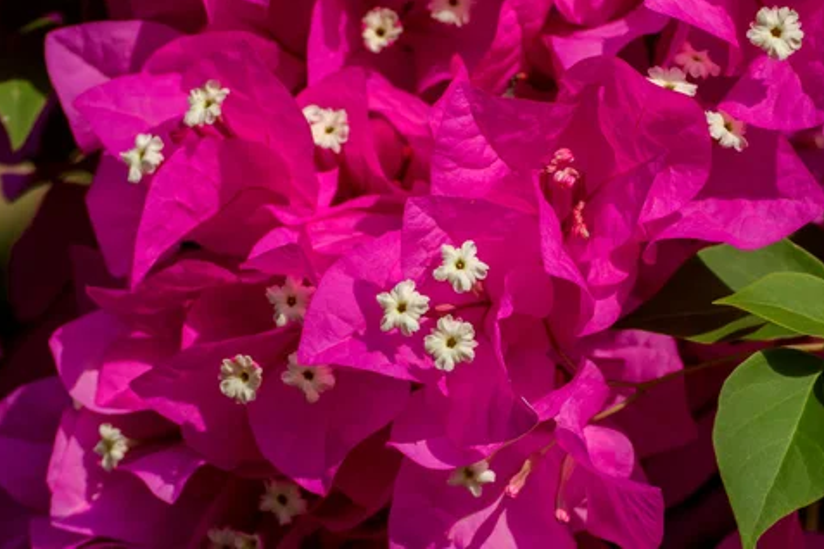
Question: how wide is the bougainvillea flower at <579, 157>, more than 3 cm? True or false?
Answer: True

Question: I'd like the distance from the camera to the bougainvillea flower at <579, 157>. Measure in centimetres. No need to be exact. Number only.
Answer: 32

